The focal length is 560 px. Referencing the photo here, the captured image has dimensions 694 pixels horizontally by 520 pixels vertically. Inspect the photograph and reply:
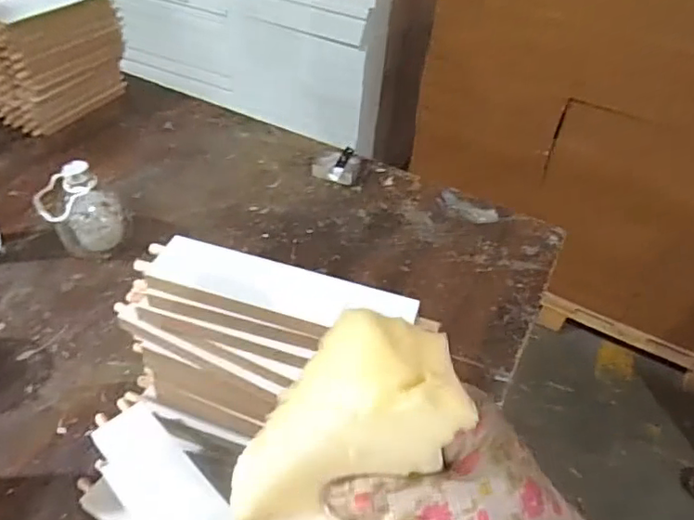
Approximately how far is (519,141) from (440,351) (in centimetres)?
137.5

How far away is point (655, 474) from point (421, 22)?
53.93 inches

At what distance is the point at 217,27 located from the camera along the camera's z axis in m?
1.674

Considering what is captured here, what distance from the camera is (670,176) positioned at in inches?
59.77

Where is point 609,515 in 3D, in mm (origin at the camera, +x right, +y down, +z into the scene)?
(611, 596, 1314)

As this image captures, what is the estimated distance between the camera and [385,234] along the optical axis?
824 millimetres

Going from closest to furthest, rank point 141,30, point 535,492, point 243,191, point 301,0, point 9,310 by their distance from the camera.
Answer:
1. point 535,492
2. point 9,310
3. point 243,191
4. point 301,0
5. point 141,30

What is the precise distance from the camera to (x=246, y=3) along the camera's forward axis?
1619 mm

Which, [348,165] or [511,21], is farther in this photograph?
[511,21]

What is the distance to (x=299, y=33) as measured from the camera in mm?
1609

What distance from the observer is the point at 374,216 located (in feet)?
2.793

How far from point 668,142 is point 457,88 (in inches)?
22.27

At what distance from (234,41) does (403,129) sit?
0.601 m

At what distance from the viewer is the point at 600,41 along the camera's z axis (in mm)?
1270

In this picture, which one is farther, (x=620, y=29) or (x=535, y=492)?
(x=620, y=29)

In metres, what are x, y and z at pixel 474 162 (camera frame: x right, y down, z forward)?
(0.357, -0.271, 1.575)

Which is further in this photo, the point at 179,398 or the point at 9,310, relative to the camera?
the point at 9,310

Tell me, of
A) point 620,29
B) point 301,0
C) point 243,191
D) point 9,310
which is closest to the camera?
point 9,310

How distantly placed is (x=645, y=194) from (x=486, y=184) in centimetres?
45.5

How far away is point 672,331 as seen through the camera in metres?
1.691

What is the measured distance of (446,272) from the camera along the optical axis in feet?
2.547

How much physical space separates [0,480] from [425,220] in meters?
0.613

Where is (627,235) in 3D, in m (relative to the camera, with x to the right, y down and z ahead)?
(0.844, -0.074, 1.694)
